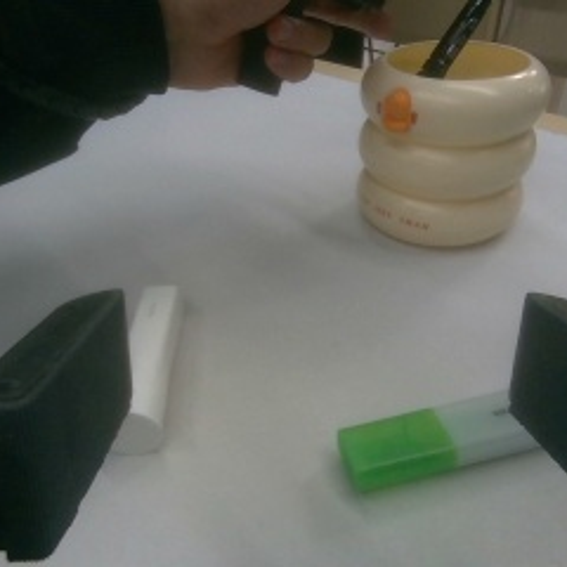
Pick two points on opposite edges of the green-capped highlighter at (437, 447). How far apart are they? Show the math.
True size ≈ 2.4 cm
Opposite edges: (428, 409), (444, 473)
Apparent size = √((444 - 428)² + (473 - 409)²) = 66 px
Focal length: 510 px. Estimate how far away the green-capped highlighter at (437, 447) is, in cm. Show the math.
Distance from the camera = focal length × true size / apparent size = 510 × 2.4 / 66 = 18.5 cm
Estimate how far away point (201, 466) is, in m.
0.209
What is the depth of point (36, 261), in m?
0.328
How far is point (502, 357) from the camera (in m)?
0.244
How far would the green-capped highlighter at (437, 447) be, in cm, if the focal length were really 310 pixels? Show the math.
Distance from the camera = focal length × true size / apparent size = 310 × 2.4 / 66 = 11.3 cm
